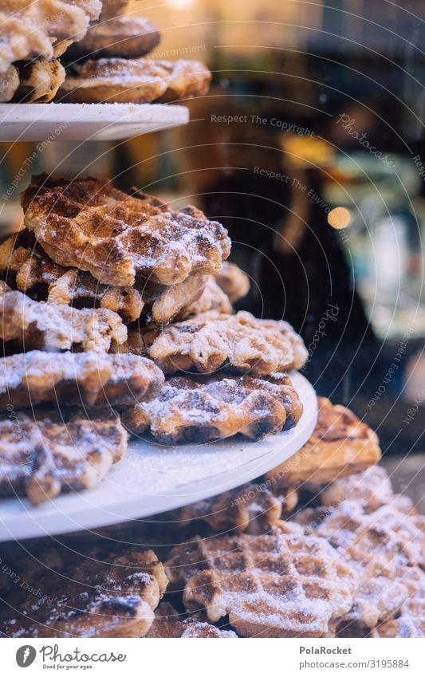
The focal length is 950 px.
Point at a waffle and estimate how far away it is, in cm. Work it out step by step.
Pixel: (121, 232)
Edges: (24, 208), (226, 256)
Size in pixels = sqrt((226 - 24)^2 + (256 - 208)^2) = 208 px
Physical size ≈ 12.0 cm
Distance from the camera = focal length * physical size / size in pixels = 950 * 12.0 / 208 = 54.8 cm
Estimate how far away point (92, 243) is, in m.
0.534
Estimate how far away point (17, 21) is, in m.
0.504
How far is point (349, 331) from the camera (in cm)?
64.2
